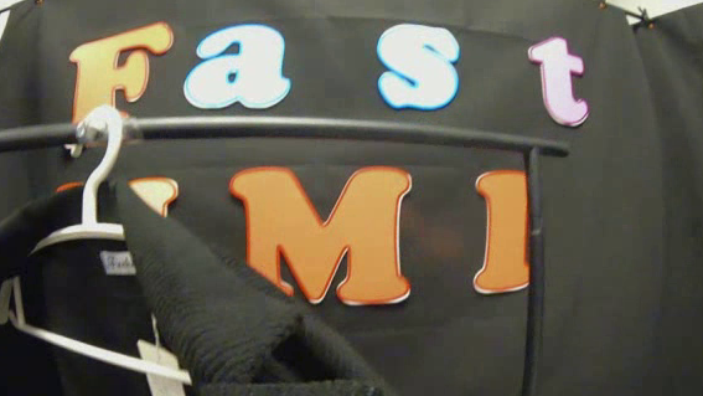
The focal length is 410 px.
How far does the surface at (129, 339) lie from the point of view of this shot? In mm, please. Roughly 249 mm from the viewpoint.
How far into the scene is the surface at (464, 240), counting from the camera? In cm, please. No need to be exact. Depth: 90 cm.
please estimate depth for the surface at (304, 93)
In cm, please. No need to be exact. I'd say 89 cm.
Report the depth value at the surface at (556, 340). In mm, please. I'd estimate 896 mm.
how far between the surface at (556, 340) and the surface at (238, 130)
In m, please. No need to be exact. Close to 1.00 m.
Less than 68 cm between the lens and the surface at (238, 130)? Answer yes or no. Yes
